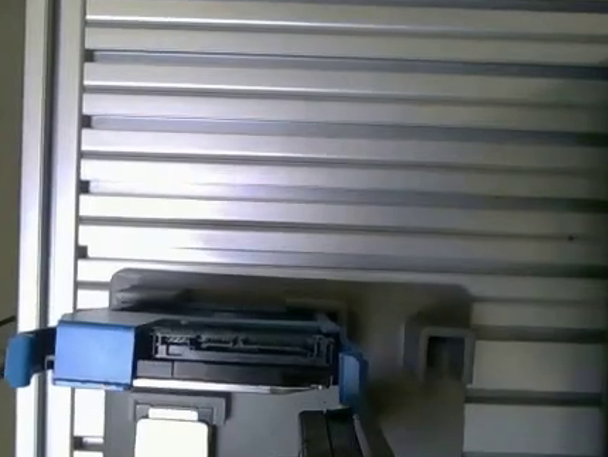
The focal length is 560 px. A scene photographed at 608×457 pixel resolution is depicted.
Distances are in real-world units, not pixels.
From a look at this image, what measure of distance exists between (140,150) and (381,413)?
0.741 feet

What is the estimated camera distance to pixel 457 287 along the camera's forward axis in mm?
356

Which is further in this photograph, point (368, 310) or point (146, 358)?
point (368, 310)

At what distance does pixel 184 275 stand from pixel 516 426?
22.9cm

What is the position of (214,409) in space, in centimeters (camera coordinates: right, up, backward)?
(-5.4, -11.0, -33.2)

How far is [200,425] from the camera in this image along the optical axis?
32.9cm

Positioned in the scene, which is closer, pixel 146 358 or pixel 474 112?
pixel 146 358

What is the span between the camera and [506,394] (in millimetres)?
349

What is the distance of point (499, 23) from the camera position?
36.6cm

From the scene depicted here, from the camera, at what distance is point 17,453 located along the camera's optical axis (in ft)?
1.100

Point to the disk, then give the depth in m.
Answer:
[234, 347], 0.193 m

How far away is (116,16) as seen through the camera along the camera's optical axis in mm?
367

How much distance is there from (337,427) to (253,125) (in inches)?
9.72

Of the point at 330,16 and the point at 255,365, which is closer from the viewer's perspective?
the point at 255,365

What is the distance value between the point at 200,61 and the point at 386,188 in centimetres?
14.6

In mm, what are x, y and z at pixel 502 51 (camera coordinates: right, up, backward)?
(125, 111, -365)

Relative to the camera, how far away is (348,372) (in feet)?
0.620

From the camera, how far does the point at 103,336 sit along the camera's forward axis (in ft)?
0.599
